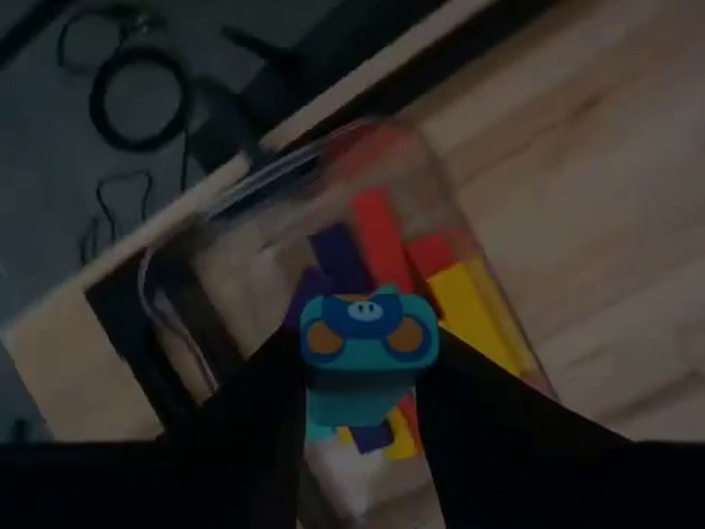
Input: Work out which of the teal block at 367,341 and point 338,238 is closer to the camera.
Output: teal block at 367,341
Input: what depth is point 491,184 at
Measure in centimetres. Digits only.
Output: 31.8
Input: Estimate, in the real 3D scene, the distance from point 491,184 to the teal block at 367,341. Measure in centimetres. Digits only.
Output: 26.0
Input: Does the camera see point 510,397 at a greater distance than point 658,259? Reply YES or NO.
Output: NO
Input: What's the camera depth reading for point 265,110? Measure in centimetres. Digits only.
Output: 34.1
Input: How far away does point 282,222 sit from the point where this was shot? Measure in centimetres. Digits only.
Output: 34.2
